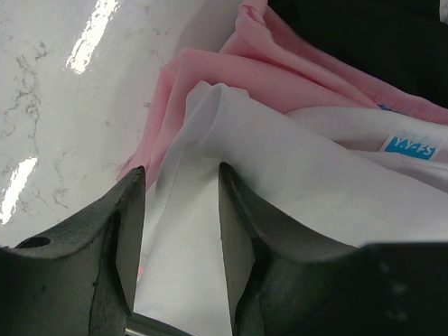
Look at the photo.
Question: What's the lateral misalignment of the cloth near <409, 50> relative to the jaws?
Answer: right: 4.2 in

Question: How much further along its pointing direction must the tool tip go to reach the level of the cloth near <409, 50>?
Answer: 2.1 in

